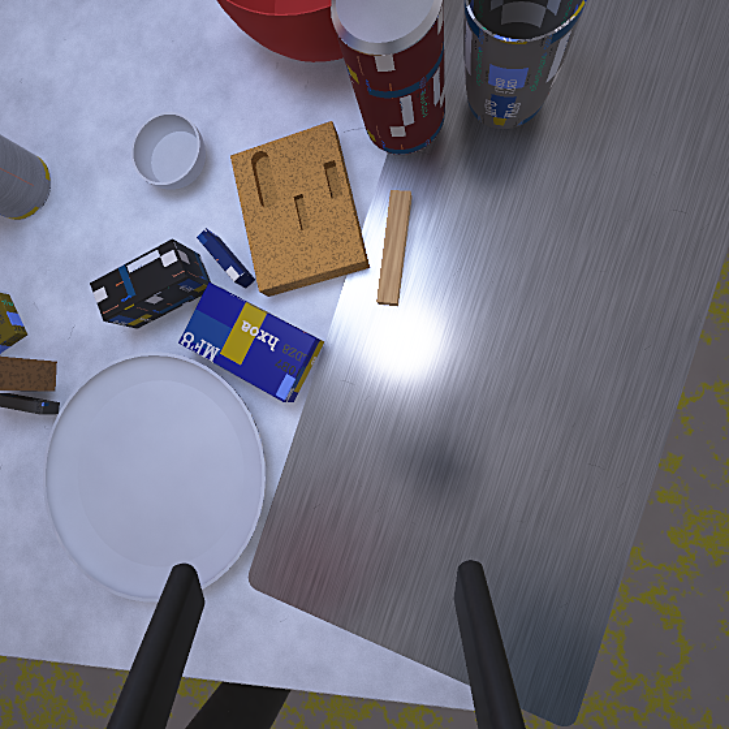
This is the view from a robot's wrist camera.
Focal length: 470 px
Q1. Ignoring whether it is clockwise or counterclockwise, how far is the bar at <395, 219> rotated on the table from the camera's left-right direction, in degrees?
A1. 83°

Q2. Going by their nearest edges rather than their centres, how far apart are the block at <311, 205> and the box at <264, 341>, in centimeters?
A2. 1.2 centimeters

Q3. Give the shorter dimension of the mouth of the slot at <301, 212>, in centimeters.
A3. 0.8 centimeters

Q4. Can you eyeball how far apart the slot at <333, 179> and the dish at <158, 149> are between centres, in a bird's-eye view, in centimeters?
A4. 15.3 centimeters

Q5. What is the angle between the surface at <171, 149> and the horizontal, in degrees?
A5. 0°

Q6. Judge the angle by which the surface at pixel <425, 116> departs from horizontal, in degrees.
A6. 90°

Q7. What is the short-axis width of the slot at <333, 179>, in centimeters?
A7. 1.0 centimeters

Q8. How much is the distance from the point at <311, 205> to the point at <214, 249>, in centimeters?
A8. 8.9 centimeters

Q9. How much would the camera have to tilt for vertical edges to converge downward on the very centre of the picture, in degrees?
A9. 11°

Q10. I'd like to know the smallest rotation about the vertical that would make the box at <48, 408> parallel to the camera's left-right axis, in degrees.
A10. 9°

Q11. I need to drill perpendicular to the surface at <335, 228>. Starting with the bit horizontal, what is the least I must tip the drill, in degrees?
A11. 90°

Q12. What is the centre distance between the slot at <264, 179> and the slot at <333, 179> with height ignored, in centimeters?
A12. 5.9 centimeters

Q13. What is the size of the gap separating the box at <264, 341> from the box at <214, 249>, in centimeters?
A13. 0.9 centimeters

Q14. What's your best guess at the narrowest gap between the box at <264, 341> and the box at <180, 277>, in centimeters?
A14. 0.7 centimeters

